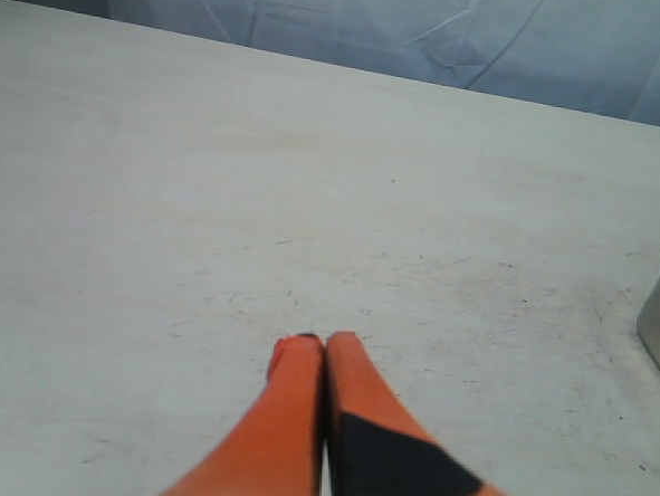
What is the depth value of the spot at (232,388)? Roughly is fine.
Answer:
It's roughly 11 in from the lens.
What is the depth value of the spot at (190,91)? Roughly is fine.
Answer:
It's roughly 21 in from the lens.
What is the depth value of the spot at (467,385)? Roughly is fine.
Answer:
It's roughly 13 in from the lens.
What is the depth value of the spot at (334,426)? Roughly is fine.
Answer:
It's roughly 4 in from the lens.
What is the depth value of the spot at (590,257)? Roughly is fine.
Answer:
It's roughly 17 in from the lens.
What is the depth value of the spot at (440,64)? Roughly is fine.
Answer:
It's roughly 28 in from the lens.
